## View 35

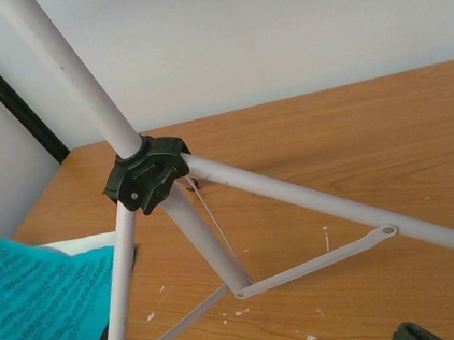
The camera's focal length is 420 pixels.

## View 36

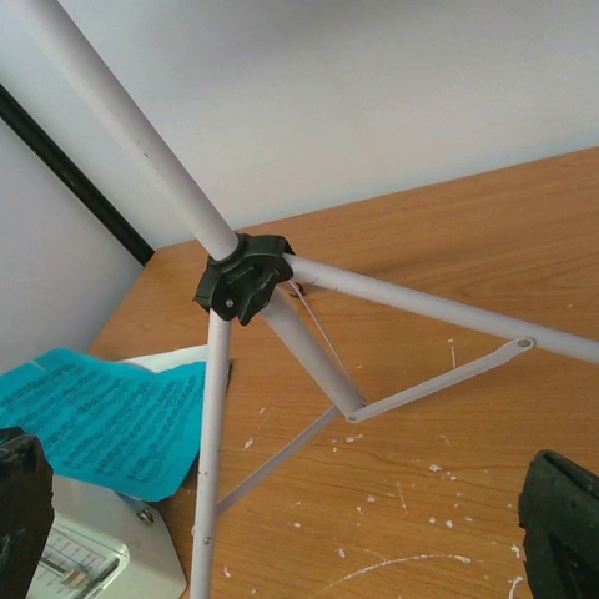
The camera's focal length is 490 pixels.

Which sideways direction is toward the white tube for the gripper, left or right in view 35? left
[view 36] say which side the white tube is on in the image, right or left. left
